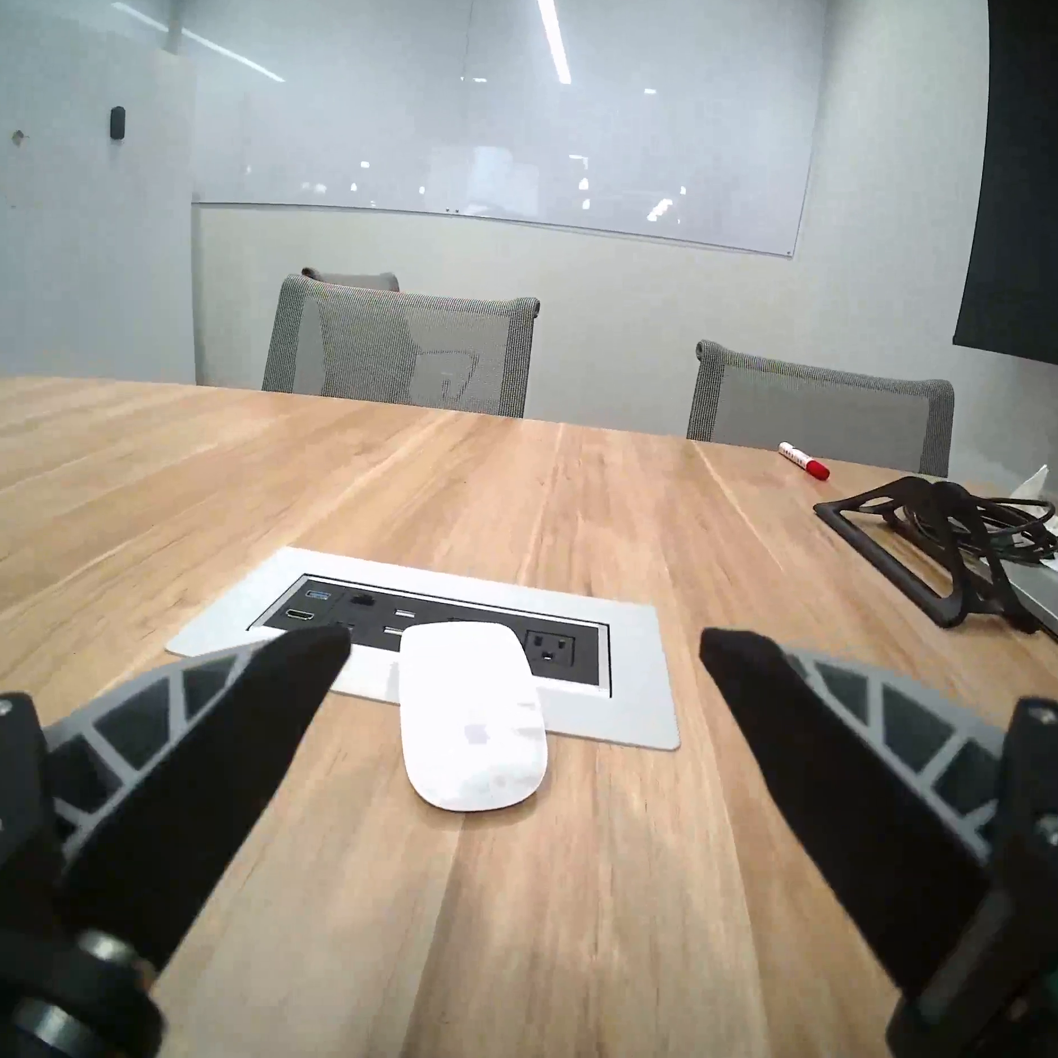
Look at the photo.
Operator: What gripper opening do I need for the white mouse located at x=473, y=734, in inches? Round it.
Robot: 2
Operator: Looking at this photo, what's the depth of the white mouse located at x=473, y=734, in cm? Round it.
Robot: 21
